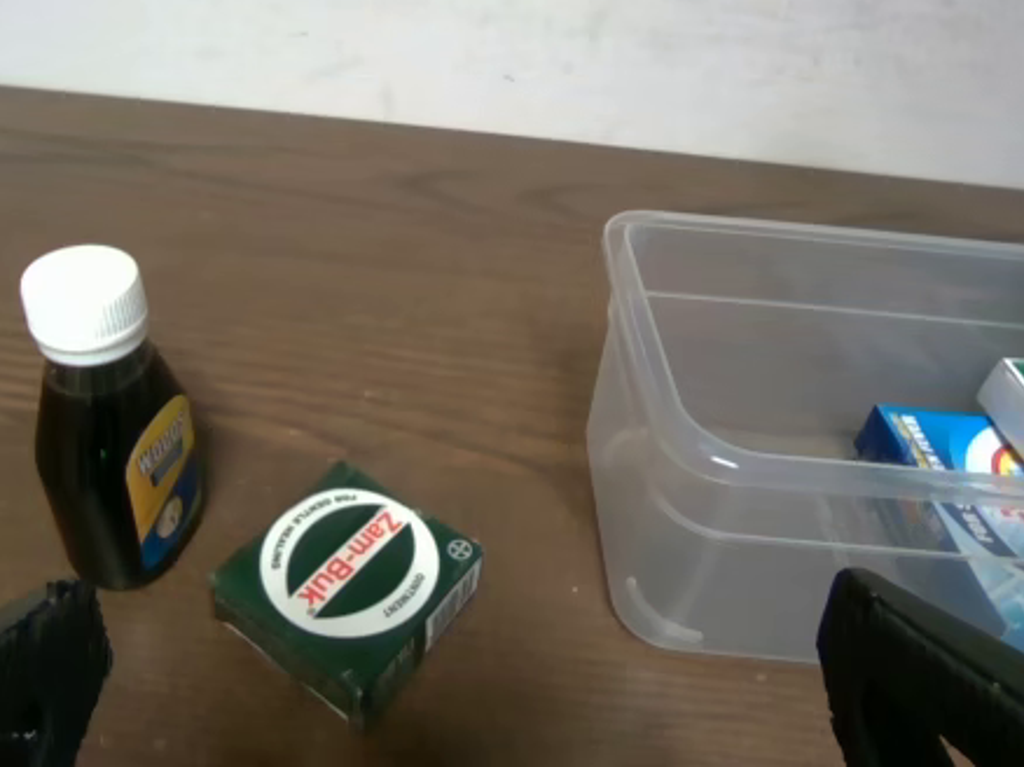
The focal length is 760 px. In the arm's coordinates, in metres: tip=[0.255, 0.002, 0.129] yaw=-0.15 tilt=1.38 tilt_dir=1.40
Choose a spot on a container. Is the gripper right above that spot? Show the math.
Container: at (791, 323)
Where the gripper would land: below the picture
Gap right in the picture ≈ 0.150 m
Gap up in the picture ≈ 0.198 m
Picture right, in the arm's axes = (cos(yaw), sin(yaw)) = (cos(-0.15), sin(-0.15)) = (0.989, -0.149)
Picture up, in the arm's axes = (-sin(yaw), cos(yaw)) = (0.149, 0.989)
Move = gap right × picture right + gap up × picture up = 0.150 × (0.989, -0.149) + 0.198 × (0.149, 0.989) = (0.178, 0.173) m
New position = tip + move = (0.255, 0.002) + (0.178, 0.173) = (0.433, 0.175) m
Distance to move = √(0.178² + 0.173²) = 0.248 m
Lined up (within 0.02 m)? 0.248 ≥ 0.02, so no
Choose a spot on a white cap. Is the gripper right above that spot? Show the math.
White cap: at (78, 286)
Where the gripper would land: below the picture
Gap right in the picture ≈ -0.094 m
Gap up in the picture ≈ 0.113 m
Picture right, in the arm's axes = (cos(yaw), sin(yaw)) = (cos(-0.15), sin(-0.15)) = (0.989, -0.149)
Picture up, in the arm's axes = (-sin(yaw), cos(yaw)) = (0.149, 0.989)
Move = gap right × picture right + gap up × picture up = -0.094 × (0.989, -0.149) + 0.113 × (0.149, 0.989) = (-0.076, 0.126) m
New position = tip + move = (0.255, 0.002) + (-0.076, 0.126) = (0.179, 0.128) m
Distance to move = √((-0.076)² + 0.126²) = 0.147 m
Lined up (within 0.02 m)? 0.147 ≥ 0.02, so no
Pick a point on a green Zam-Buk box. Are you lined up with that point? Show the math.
Green Zam-Buk box: at (342, 592)
Where the gripper would land: below the picture
Gap right in the picture ≈ -0.018 m
Gap up in the picture ≈ 0.082 m
Picture right, in the arm's axes = (cos(yaw), sin(yaw)) = (cos(-0.15), sin(-0.15)) = (0.989, -0.149)
Picture up, in the arm's axes = (-sin(yaw), cos(yaw)) = (0.149, 0.989)
Move = gap right × picture right + gap up × picture up = -0.018 × (0.989, -0.149) + 0.082 × (0.149, 0.989) = (-0.006, 0.084) m
New position = tip + move = (0.255, 0.002) + (-0.006, 0.084) = (0.249, 0.086) m
Distance to move = √((-0.006)² + 0.084²) = 0.084 m
Lined up (within 0.02 m)? 0.084 ≥ 0.02, so no
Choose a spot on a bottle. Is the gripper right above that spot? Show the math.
Bottle: at (120, 466)
Where the gripper would land: below the picture
Gap right in the picture ≈ -0.086 m
Gap up in the picture ≈ 0.098 m
Picture right, in the arm's axes = (cos(yaw), sin(yaw)) = (cos(-0.15), sin(-0.15)) = (0.989, -0.149)
Picture up, in the arm's axes = (-sin(yaw), cos(yaw)) = (0.149, 0.989)
Move = gap right × picture right + gap up × picture up = -0.086 × (0.989, -0.149) + 0.098 × (0.149, 0.989) = (-0.070, 0.110) m
New position = tip + move = (0.255, 0.002) + (-0.070, 0.110) = (0.185, 0.112) m
Distance to move = √((-0.070)² + 0.110²) = 0.130 m
Lined up (within 0.02 m)? 0.130 ≥ 0.02, so no
